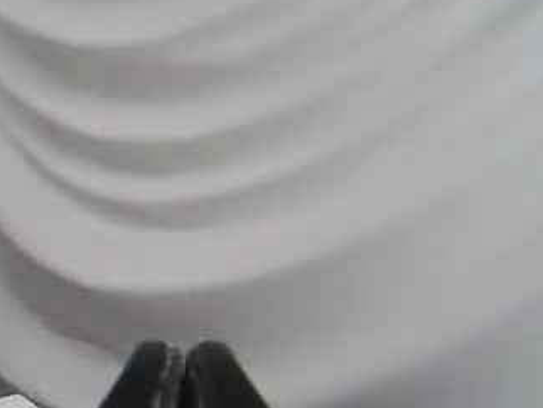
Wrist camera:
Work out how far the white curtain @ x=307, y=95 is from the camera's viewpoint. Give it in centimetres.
I'd say 130.2 cm.
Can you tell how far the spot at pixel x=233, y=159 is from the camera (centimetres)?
That's 138.3 cm.
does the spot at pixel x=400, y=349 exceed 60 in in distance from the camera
no
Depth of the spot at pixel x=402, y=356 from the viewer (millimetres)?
Close to 1204 mm.
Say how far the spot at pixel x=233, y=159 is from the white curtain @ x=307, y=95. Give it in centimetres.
Looks like 17.1 cm.
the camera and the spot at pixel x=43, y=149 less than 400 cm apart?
yes
